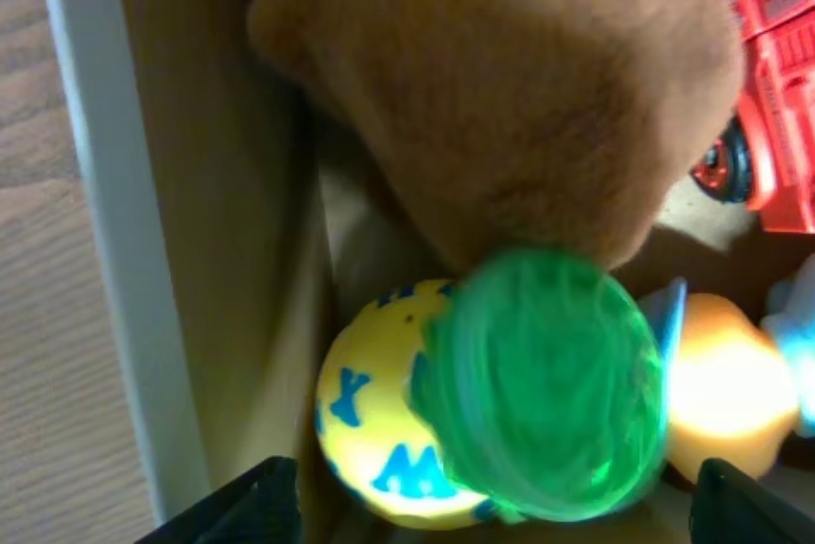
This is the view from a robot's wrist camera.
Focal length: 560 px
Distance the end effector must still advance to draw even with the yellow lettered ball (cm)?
2.5 cm
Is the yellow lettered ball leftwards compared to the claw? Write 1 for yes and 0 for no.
1
